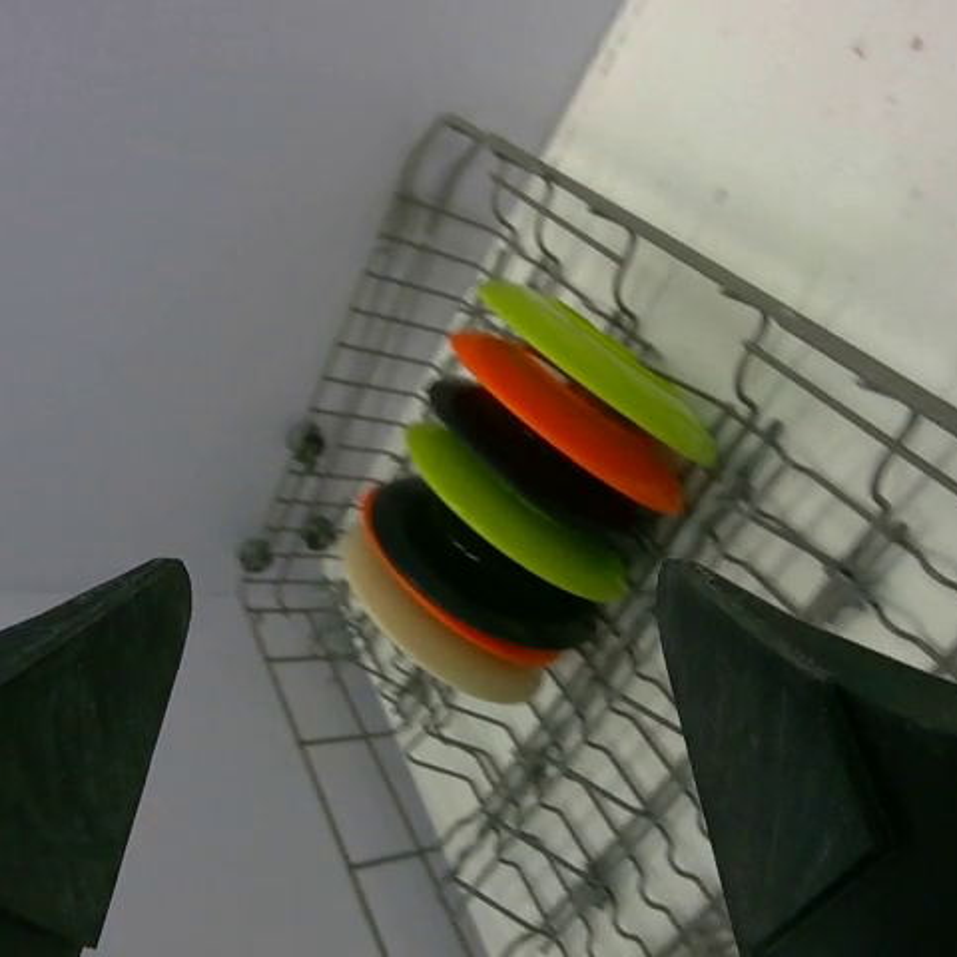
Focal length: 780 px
Pushing the dish rack near (858, 503) from its right side in the image, would it travel toward the edge or the middle of the photo?
Answer: the middle
Suppose a fan blew on the dish rack near (858, 503) from the side that faces away from the centre of the picture. Which way would it get pushed, right or left?
Answer: left
